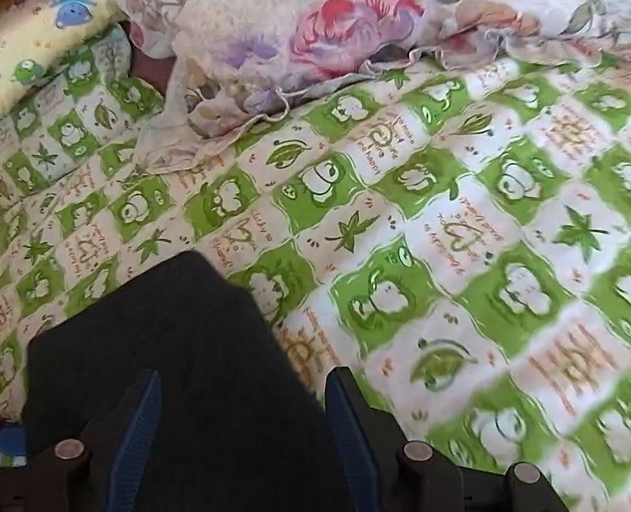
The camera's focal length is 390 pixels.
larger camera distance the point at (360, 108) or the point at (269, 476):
the point at (360, 108)
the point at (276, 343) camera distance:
13.8 cm
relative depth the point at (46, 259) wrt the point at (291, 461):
11.4 cm
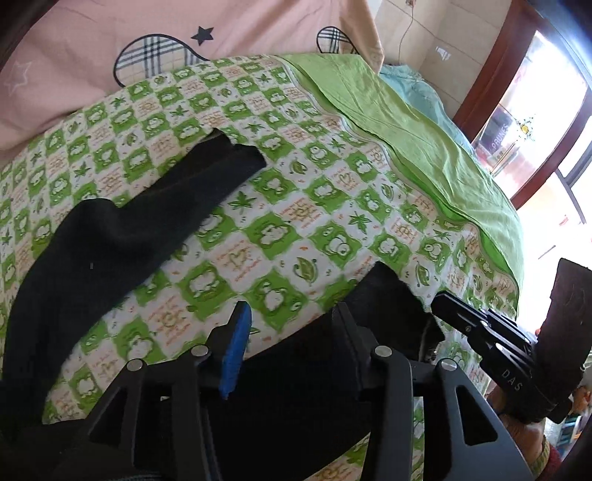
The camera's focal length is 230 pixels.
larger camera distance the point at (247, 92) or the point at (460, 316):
the point at (247, 92)
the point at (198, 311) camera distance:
17.0 cm
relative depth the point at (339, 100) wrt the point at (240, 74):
5.8 cm
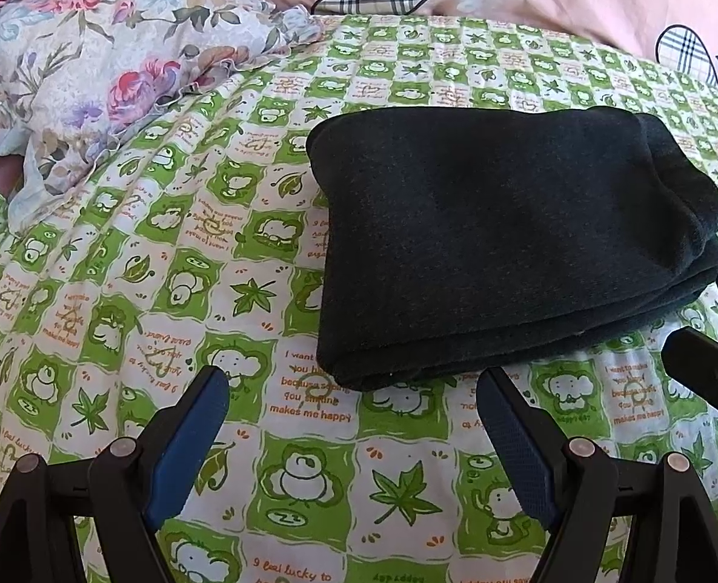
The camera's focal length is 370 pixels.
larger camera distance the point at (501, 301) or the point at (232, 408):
the point at (232, 408)
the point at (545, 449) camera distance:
7.2 cm
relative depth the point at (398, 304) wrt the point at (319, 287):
-6.7 cm
